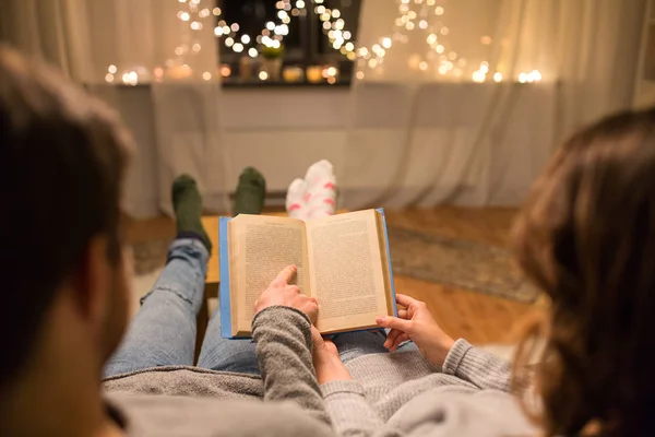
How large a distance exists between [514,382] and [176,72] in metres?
2.32

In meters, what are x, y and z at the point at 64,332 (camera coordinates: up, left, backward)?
(-0.07, 0.17, -0.41)

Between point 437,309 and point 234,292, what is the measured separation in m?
1.10

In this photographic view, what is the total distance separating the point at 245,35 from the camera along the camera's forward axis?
3.00 meters

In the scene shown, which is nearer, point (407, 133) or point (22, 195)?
point (22, 195)

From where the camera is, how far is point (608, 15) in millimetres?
2723

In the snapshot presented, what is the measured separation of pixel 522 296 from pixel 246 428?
1739 millimetres

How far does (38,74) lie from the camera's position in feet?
1.24

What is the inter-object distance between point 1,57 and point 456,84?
102 inches

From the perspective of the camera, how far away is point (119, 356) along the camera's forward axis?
1010 millimetres

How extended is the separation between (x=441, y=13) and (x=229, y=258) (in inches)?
78.1

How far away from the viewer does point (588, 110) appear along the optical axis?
2838 mm

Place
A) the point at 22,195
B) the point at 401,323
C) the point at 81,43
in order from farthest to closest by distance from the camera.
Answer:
1. the point at 81,43
2. the point at 401,323
3. the point at 22,195

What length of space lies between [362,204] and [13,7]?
66.3 inches

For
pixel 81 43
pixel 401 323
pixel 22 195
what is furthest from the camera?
pixel 81 43

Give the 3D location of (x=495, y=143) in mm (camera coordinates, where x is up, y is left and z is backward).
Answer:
(351, -786, -2914)

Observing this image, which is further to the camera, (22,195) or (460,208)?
(460,208)

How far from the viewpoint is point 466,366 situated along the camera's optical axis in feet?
3.11

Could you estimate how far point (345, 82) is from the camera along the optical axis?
2.82 meters

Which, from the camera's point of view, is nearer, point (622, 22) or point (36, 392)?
point (36, 392)

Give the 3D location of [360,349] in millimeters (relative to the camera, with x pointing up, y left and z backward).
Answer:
(-232, -59, -1104)

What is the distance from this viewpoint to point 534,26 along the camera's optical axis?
8.98 feet

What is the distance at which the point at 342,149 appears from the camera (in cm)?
289
